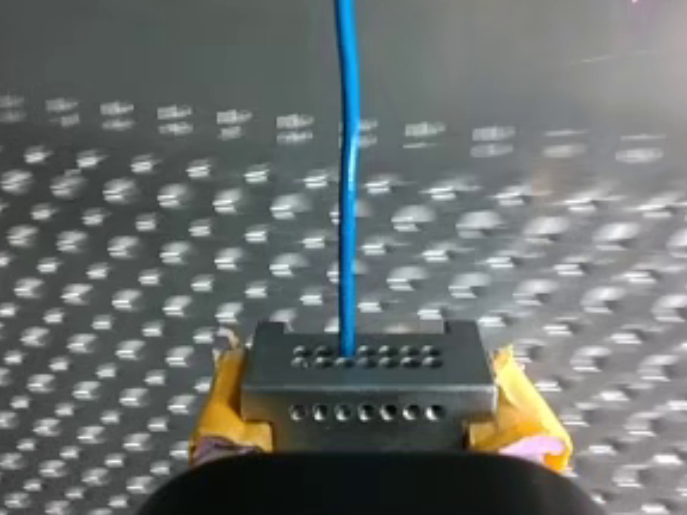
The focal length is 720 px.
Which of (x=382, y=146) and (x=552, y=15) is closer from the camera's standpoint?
(x=552, y=15)

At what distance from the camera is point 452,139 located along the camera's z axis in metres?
0.209

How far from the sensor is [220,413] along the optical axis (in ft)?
0.387

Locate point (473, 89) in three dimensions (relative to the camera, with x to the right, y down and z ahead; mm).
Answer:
(37, -47, 203)

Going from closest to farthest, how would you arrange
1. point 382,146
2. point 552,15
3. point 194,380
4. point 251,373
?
point 251,373 < point 552,15 < point 382,146 < point 194,380

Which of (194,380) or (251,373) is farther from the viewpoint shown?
(194,380)

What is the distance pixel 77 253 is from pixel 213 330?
5.5cm

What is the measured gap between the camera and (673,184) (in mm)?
198

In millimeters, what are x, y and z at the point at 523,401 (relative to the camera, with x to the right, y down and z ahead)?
(30, 24, 119)

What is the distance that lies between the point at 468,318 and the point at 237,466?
0.155 m

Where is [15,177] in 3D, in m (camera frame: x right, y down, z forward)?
(-0.113, -0.028, 0.252)

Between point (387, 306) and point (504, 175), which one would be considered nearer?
point (504, 175)

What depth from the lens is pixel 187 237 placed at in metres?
0.243

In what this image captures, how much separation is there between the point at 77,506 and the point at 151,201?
0.144 metres

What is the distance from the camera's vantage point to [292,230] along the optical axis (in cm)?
23.2

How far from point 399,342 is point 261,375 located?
25mm

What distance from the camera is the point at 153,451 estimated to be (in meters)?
0.279

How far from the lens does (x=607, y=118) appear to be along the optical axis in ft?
0.646

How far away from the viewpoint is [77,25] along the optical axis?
227 mm

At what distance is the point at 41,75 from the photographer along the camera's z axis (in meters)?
0.236

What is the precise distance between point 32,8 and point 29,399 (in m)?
0.148

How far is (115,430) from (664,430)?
0.198 metres

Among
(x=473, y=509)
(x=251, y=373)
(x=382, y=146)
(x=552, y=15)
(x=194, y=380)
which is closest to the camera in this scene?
(x=473, y=509)
